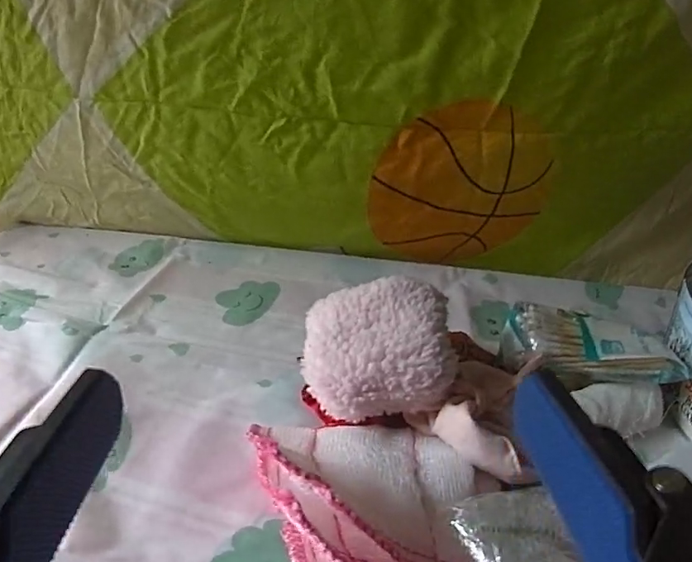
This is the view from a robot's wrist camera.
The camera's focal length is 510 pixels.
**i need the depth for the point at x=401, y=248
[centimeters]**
The point at x=401, y=248 sits about 42.7cm away.

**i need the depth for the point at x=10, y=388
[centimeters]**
The point at x=10, y=388 sits about 25.0cm away.

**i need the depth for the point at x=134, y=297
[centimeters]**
The point at x=134, y=297 sits about 36.1cm away.

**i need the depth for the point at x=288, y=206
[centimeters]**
The point at x=288, y=206 sits about 40.4cm away.

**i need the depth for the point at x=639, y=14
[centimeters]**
The point at x=639, y=14 sits about 29.4cm away.

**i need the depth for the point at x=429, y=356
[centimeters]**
The point at x=429, y=356 sits about 22.3cm away.

